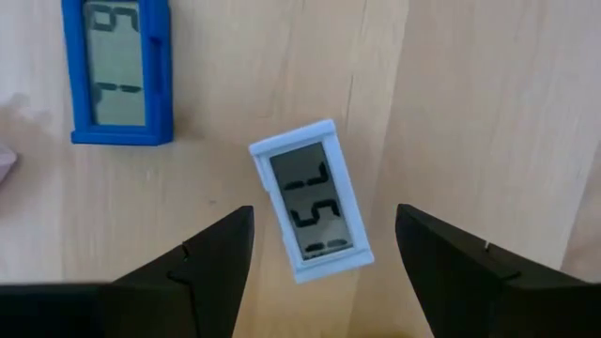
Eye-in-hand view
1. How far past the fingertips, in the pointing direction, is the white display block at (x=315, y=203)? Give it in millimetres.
approx. 16 millimetres
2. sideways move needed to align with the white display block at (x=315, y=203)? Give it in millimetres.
left: 4 millimetres
